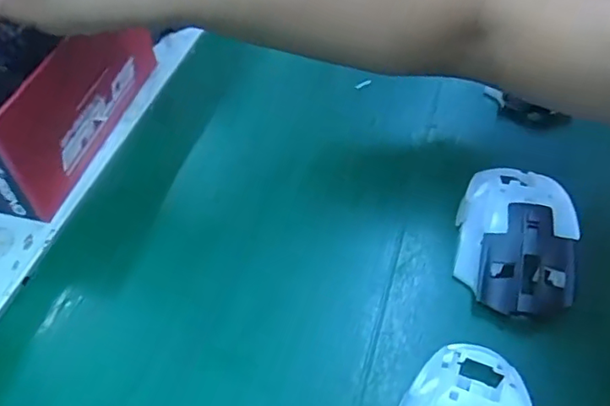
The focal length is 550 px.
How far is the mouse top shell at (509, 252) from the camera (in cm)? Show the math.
Edge pixels: (516, 170), (516, 318)
Physical span ≈ 9.0 cm
Span in pixels = 318 - 170 = 148 px
Depth = focal length · physical span / span in pixels = 550 · 9.0 / 148 = 33.4 cm
